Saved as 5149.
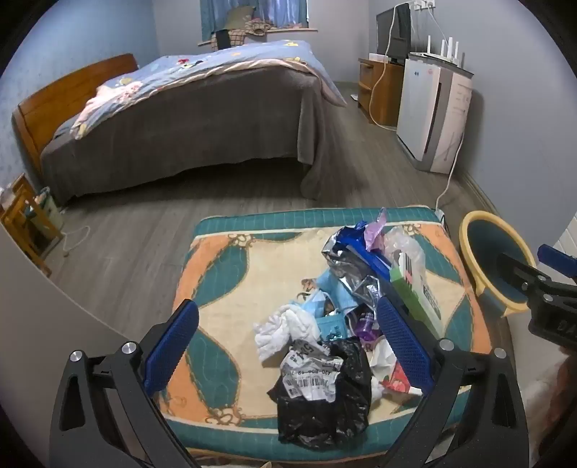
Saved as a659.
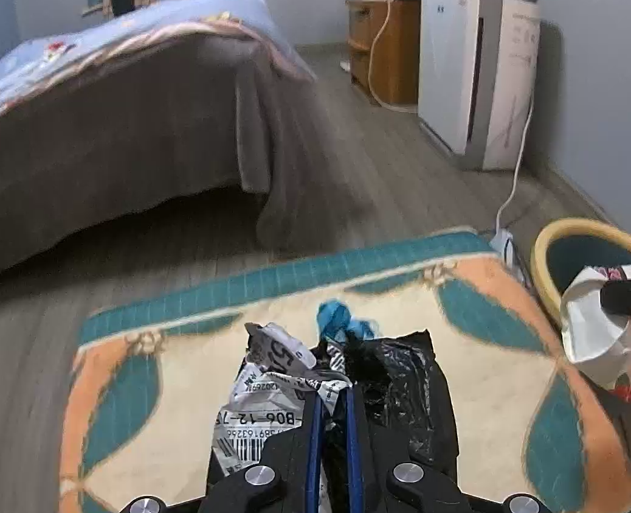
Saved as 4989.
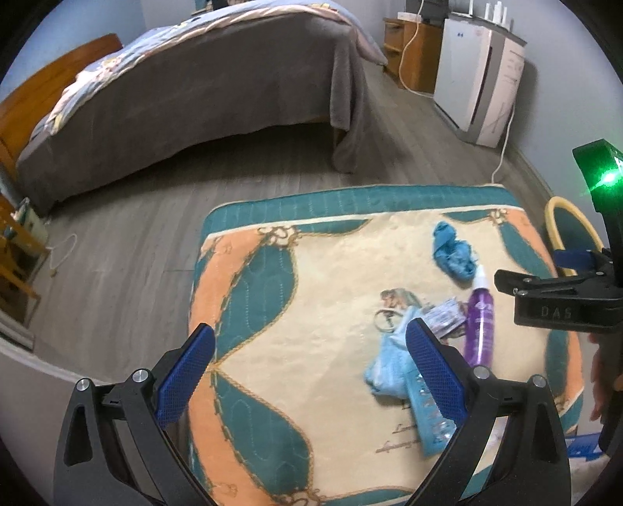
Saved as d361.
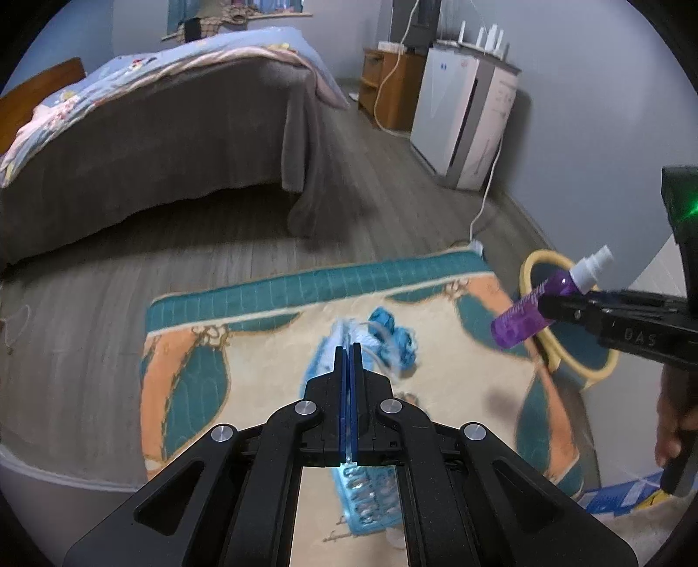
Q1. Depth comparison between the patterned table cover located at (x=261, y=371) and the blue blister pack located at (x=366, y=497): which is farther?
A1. For the patterned table cover located at (x=261, y=371) versus the blue blister pack located at (x=366, y=497), the deeper object is the patterned table cover.

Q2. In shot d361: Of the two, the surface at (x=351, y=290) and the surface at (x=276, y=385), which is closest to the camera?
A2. Of the surface at (x=351, y=290) and the surface at (x=276, y=385), the lower depth value goes to the surface at (x=276, y=385).

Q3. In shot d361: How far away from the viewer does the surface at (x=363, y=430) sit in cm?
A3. The range from the camera to the surface at (x=363, y=430) is 7.1 centimetres.

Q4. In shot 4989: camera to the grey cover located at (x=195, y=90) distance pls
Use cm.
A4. The grey cover located at (x=195, y=90) lies at roughly 50.4 centimetres from the camera.

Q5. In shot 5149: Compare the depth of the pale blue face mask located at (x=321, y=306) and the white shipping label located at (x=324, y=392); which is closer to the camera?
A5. Weighing the pale blue face mask located at (x=321, y=306) against the white shipping label located at (x=324, y=392) for camera distance, the nearer is the white shipping label.

